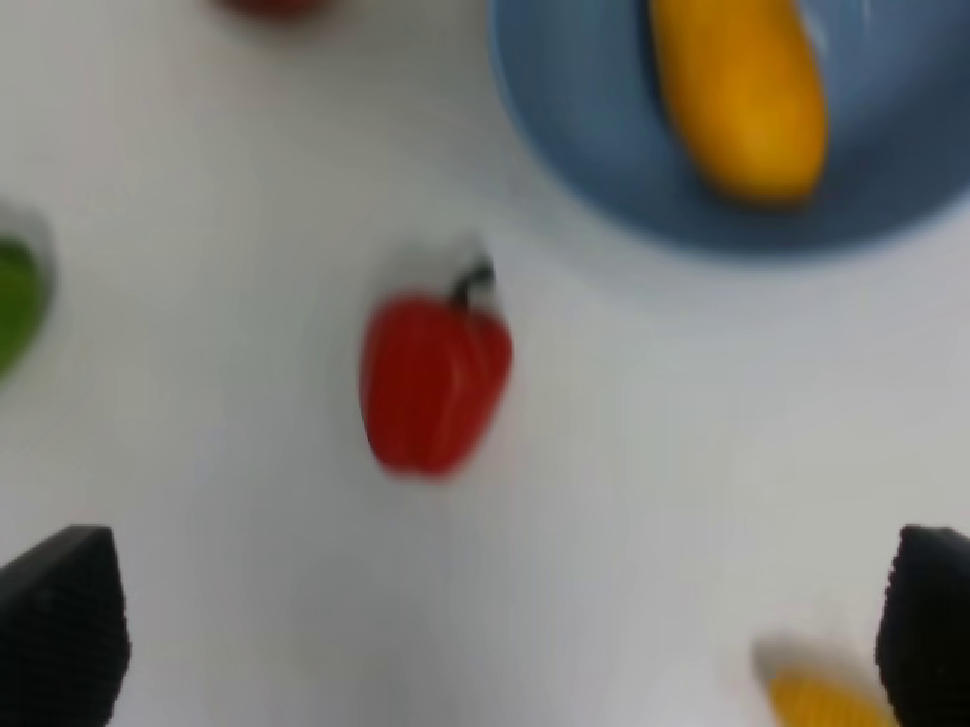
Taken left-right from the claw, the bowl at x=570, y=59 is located 4.1 centimeters to the right.
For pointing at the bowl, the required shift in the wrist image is up.
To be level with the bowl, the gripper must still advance 30.5 centimeters.
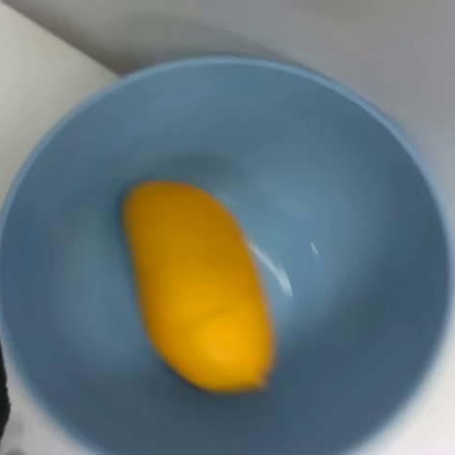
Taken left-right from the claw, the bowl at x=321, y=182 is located 4.9 centimeters to the right.
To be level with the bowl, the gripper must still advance 18.7 centimeters.
